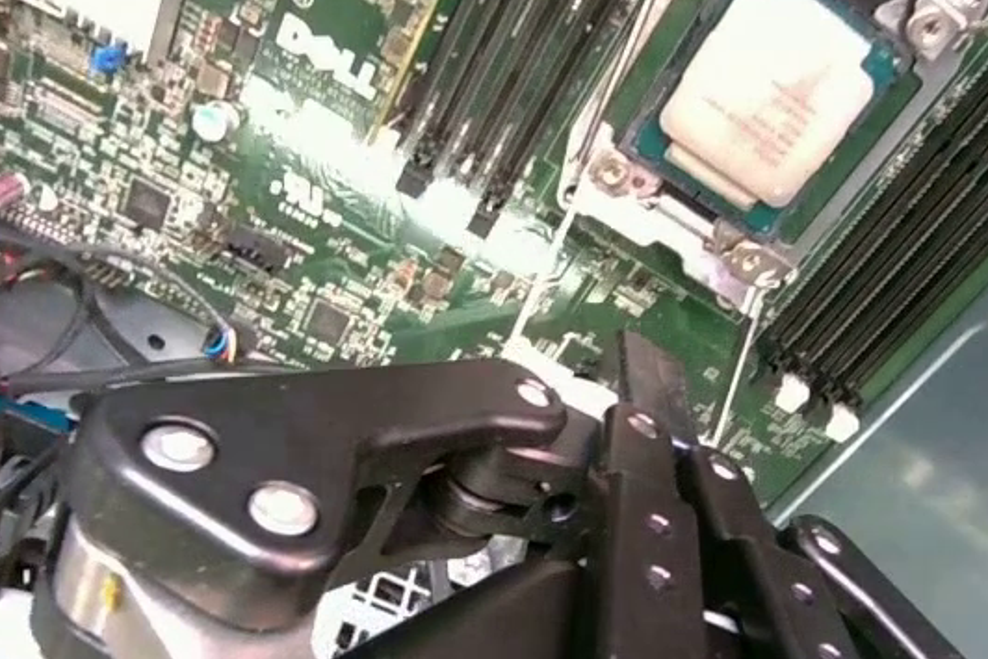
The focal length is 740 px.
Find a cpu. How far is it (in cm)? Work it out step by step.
Position in the image: (777, 103)
Edges: (702, 47), (838, 144)
Size in the image = √((838 - 702)² + (144 - 47)²) = 167 px
True size ≈ 4.3 cm
Depth = focal length × true size / size in the image = 740 × 4.3 / 167 = 19.1 cm
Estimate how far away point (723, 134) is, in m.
0.19
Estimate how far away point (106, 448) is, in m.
0.07
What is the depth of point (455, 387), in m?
0.10
